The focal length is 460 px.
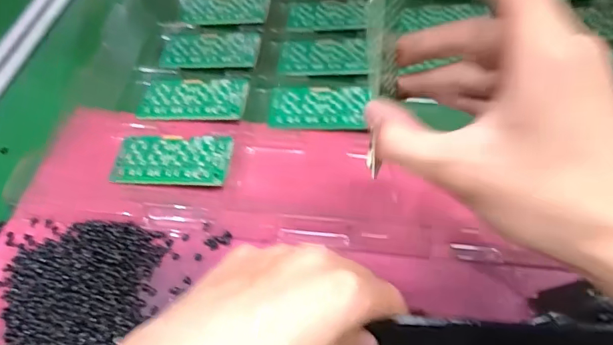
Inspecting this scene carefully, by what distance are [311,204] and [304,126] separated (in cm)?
7.6

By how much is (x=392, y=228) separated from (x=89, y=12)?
15.89 inches

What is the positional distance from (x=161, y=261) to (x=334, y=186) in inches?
5.45

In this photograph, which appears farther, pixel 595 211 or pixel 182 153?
pixel 182 153

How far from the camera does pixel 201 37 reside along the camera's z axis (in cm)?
45.7

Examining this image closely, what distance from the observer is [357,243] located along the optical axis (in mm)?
322

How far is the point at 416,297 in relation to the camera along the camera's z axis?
30.0 centimetres

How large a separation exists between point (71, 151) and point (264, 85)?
0.172 meters

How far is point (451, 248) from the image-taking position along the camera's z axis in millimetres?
321

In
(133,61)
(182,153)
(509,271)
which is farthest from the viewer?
(133,61)

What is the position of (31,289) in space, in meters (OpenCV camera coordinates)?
(-0.181, 0.077, 0.289)

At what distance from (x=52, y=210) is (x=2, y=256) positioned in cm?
4.6

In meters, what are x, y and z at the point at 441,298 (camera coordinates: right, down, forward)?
(0.087, 0.082, 0.302)

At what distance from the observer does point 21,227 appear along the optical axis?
12.82 inches

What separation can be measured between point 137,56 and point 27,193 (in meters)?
0.170

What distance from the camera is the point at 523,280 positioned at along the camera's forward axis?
1.012 feet

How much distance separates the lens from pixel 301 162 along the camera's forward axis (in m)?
0.363

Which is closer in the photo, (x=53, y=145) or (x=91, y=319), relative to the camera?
(x=91, y=319)

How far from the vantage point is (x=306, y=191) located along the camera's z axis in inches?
13.74

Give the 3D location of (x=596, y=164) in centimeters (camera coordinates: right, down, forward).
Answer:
(10.4, -0.3, 17.4)

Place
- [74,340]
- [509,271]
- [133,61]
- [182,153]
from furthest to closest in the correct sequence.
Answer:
1. [133,61]
2. [182,153]
3. [509,271]
4. [74,340]

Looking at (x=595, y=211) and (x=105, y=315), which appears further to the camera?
(x=105, y=315)

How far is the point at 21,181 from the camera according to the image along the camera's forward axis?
346 mm
